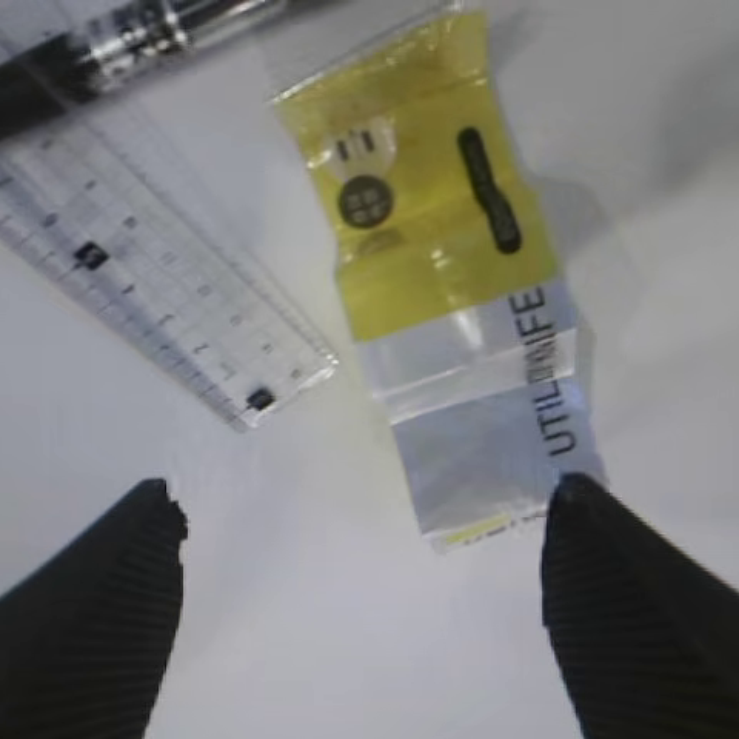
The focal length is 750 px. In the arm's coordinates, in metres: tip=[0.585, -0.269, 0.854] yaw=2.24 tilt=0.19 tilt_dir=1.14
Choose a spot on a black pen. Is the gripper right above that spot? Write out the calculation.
Black pen: at (42, 83)
Spot straight below the gripper: (332, 315)
Error right in the image ≈ -0.049 m
Error up in the image ≈ 0.053 m
Image right, in the arm's axes = (cos(yaw), sin(yaw)) = (cos(2.24), sin(2.24)) = (-0.620, 0.784)
Image up, in the arm's axes = (-sin(yaw), cos(yaw)) = (-0.784, -0.620)
Move = error right · image right + error up · image up = -0.049 · (-0.620, 0.784) + 0.053 · (-0.784, -0.620) = (-0.011, -0.071) m
Target = tip + move = (0.585, -0.269) + (-0.011, -0.071) = (0.574, -0.340) m
Distance to move = √((-0.011)² + (-0.071)²) = 0.072 m
Lined up (within 0.02 m)? 0.072 ≥ 0.02, so no
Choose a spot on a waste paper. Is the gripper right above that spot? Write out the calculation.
Waste paper: at (454, 291)
Spot straight below the gripper: (332, 315)
Error right in the image ≈ 0.020 m
Error up in the image ≈ 0.021 m
Image right, in the arm's axes = (cos(yaw), sin(yaw)) = (cos(2.24), sin(2.24)) = (-0.620, 0.784)
Image up, in the arm's axes = (-sin(yaw), cos(yaw)) = (-0.784, -0.620)
Move = error right · image right + error up · image up = 0.020 · (-0.620, 0.784) + 0.021 · (-0.784, -0.620) = (-0.029, 0.003) m
Target = tip + move = (0.585, -0.269) + (-0.029, 0.003) = (0.556, -0.266) m
Distance to move = √((-0.029)² + 0.003²) = 0.029 m
Lined up (within 0.02 m)? 0.029 ≥ 0.02, so no
